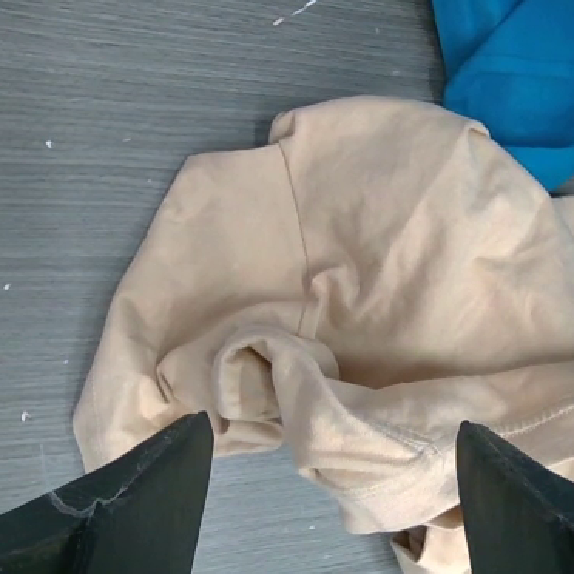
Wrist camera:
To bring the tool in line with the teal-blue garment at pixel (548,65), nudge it right.
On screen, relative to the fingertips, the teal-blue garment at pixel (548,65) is higher.
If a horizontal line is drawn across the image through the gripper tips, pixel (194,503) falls below it.
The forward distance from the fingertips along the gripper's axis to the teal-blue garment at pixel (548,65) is 25.5 cm.
